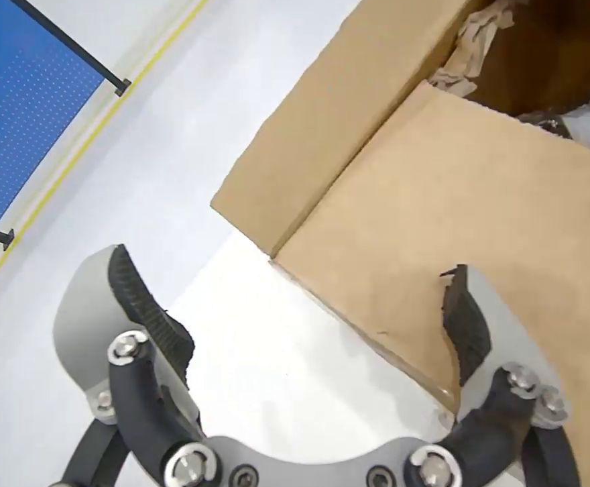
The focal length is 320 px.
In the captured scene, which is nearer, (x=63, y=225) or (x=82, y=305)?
(x=82, y=305)

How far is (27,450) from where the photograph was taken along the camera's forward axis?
139.3cm

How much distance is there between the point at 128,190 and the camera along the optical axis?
181.7cm

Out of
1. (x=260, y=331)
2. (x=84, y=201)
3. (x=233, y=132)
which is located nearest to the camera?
(x=260, y=331)

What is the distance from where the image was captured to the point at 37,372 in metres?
1.57

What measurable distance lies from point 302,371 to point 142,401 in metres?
0.24

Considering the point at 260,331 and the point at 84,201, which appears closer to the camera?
the point at 260,331

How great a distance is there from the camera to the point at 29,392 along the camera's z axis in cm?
154.2

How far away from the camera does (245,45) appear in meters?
1.83

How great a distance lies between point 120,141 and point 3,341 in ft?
4.53

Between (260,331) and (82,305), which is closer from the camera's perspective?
(82,305)

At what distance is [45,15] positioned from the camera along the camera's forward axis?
190.4cm

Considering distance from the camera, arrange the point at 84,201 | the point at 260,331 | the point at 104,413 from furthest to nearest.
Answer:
the point at 84,201, the point at 260,331, the point at 104,413

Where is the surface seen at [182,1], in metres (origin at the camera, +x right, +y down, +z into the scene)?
(-0.801, -1.725, 2.308)

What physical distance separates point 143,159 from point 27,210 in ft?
4.00

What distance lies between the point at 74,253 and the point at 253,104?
50.76 inches

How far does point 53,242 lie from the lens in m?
1.99

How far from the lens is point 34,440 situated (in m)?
1.39

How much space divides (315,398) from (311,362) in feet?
0.10

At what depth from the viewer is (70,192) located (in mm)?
2156

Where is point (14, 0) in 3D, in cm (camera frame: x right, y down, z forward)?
(-160.6, -139.0, 178.3)

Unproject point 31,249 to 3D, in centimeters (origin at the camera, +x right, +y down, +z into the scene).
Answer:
(-172.3, 3.6, 210.8)

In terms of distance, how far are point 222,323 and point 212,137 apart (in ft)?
4.77
